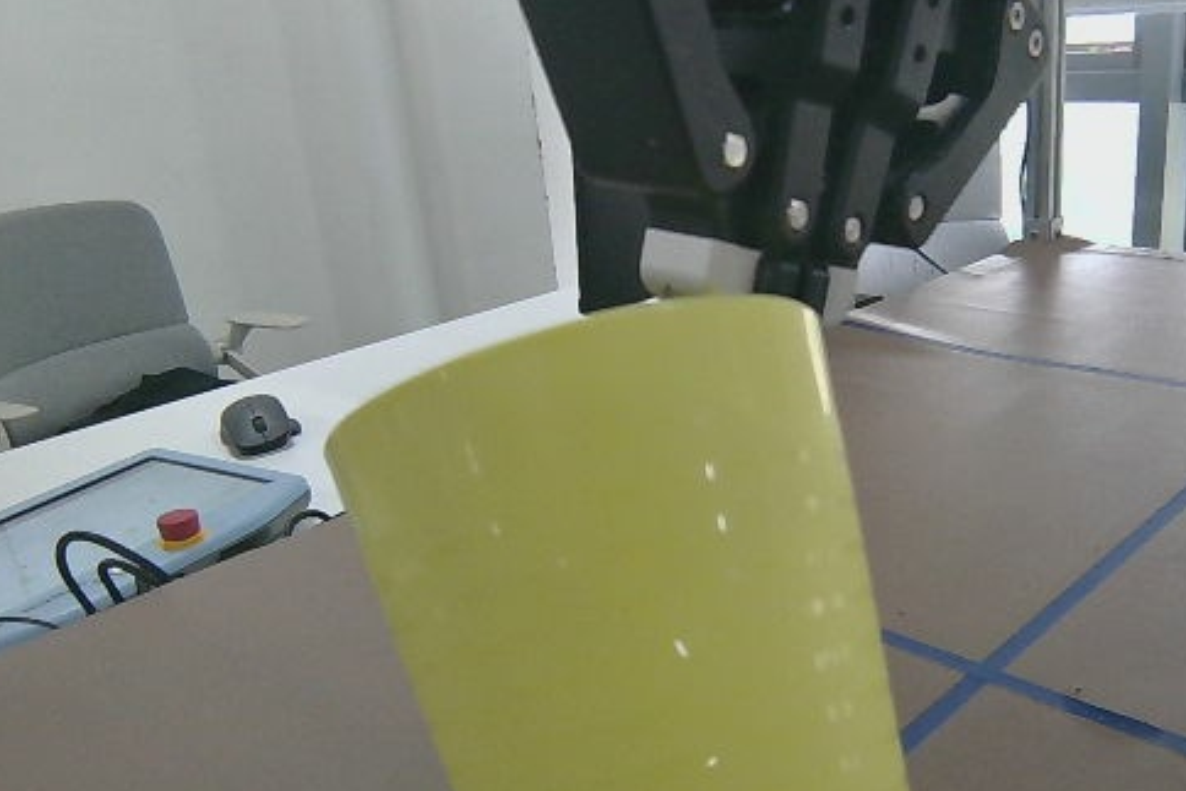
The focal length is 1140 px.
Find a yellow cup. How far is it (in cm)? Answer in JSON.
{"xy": [604, 513], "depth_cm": 13.8}
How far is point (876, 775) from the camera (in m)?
0.16
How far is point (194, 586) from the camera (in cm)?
62.1
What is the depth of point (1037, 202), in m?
1.25
